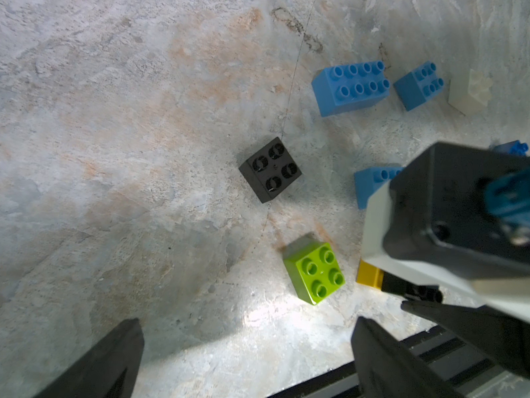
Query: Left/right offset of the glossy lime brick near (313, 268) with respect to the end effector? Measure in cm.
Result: It comes to 4.7 cm right.
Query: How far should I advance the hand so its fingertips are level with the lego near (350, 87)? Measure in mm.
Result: Still 148 mm.
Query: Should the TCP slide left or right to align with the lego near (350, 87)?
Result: I'm going with right.
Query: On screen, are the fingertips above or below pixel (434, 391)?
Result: In the photo, the fingertips are above pixel (434, 391).
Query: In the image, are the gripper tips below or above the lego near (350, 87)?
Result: The gripper tips appear below the lego near (350, 87) in the image.
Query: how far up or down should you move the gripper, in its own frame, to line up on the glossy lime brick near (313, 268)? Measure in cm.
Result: The gripper should go 2.2 cm down.
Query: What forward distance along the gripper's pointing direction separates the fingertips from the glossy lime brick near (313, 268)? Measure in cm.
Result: Approx. 5.9 cm.
